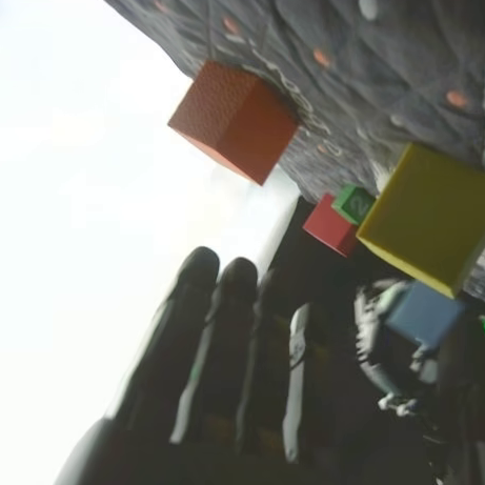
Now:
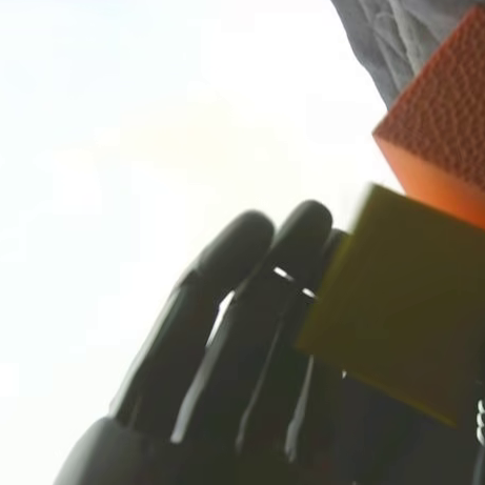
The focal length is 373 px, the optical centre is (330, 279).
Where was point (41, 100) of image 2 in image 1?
out of view
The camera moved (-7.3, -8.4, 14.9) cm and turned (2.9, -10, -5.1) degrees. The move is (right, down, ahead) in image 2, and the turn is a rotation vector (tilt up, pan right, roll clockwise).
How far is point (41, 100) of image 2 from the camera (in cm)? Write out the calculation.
In image 1: out of view, so can't triangulate
Depth by eye ~ 28.7 cm
